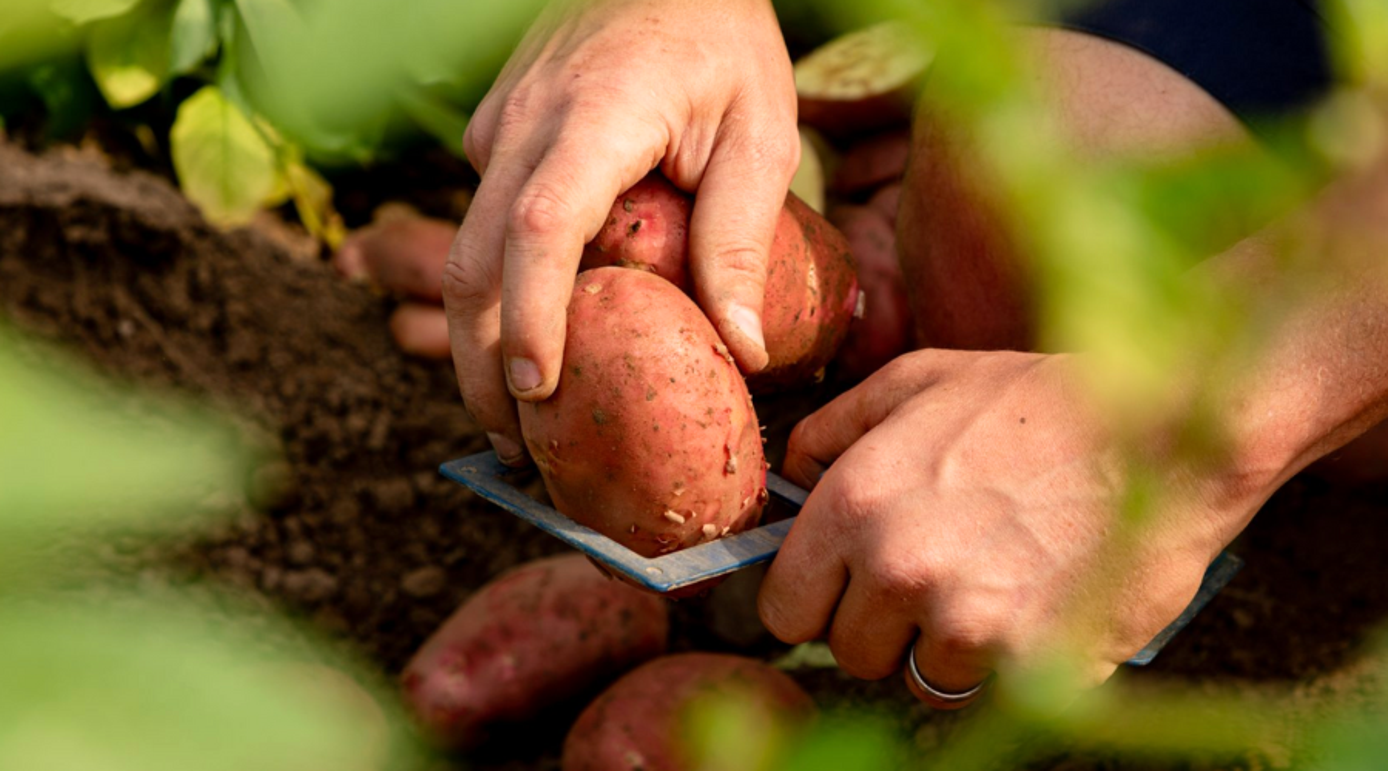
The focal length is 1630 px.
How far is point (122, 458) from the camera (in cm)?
20.5
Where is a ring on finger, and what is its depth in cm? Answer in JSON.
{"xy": [939, 693], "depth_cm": 46.0}
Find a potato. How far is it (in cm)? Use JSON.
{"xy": [646, 420], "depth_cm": 44.0}
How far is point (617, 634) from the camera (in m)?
0.567
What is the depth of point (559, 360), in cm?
43.6
